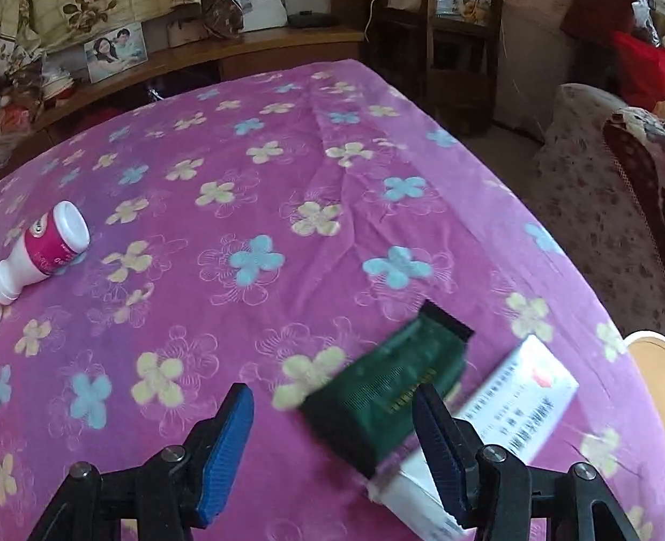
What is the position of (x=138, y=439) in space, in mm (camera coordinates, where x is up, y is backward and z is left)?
(-89, -138, 106)

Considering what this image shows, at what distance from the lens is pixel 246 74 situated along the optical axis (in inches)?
40.59

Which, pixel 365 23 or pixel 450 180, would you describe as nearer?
pixel 450 180

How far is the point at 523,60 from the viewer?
1043mm

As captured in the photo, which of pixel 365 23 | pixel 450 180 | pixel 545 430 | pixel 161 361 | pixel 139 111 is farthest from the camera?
pixel 365 23

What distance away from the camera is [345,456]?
132 mm

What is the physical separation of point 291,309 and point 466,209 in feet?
0.55

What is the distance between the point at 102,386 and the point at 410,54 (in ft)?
4.35

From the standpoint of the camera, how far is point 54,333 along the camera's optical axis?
7.02 inches

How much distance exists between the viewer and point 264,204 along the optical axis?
0.840 feet

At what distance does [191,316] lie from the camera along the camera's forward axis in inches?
7.44

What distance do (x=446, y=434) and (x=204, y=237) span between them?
0.21m

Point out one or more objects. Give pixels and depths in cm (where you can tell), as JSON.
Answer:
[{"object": "dark green packet", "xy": [387, 401], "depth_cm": 14.0}, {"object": "white medicine box", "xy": [487, 436]}, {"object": "pink flowered tablecloth", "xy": [245, 195], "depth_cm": 26.4}]

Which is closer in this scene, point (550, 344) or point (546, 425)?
point (546, 425)

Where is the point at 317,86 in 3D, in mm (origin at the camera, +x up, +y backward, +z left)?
(281, -443, 22)

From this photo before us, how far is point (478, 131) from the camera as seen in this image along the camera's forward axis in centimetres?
124.6

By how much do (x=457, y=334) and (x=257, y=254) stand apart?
0.14m

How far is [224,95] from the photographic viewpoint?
43.6cm
